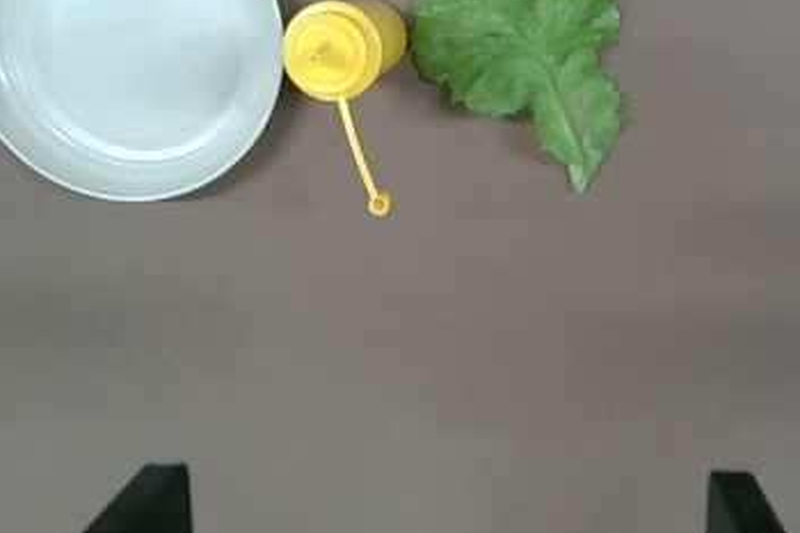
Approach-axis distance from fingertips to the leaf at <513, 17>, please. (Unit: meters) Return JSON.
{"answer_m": 0.398}
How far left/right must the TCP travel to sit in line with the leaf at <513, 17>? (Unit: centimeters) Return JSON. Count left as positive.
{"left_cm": -1.3}
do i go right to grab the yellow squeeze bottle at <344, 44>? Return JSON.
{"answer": false}
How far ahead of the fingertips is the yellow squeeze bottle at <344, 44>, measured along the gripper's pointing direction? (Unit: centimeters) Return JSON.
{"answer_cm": 25.7}
